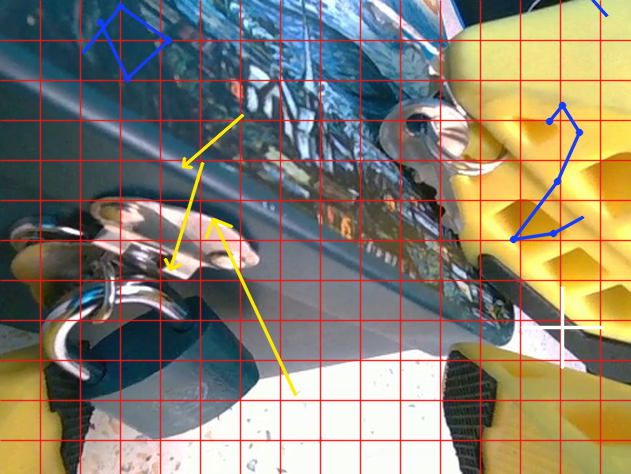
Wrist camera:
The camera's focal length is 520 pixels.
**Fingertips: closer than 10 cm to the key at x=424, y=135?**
Yes

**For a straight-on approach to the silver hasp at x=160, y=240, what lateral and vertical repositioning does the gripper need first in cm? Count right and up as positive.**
-1.2, +3.9

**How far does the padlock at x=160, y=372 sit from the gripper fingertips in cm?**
2.5

